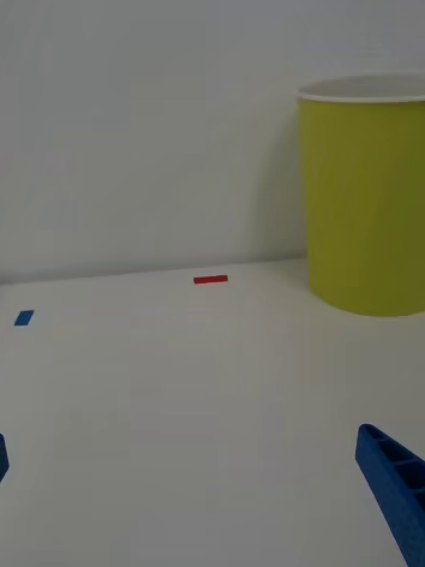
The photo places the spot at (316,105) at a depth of 454mm.
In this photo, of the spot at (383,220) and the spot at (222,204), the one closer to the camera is the spot at (383,220).
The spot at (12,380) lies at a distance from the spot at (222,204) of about 349mm.
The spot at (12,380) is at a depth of 458mm.
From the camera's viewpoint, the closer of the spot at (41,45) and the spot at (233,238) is the spot at (41,45).
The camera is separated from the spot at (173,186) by 628mm.
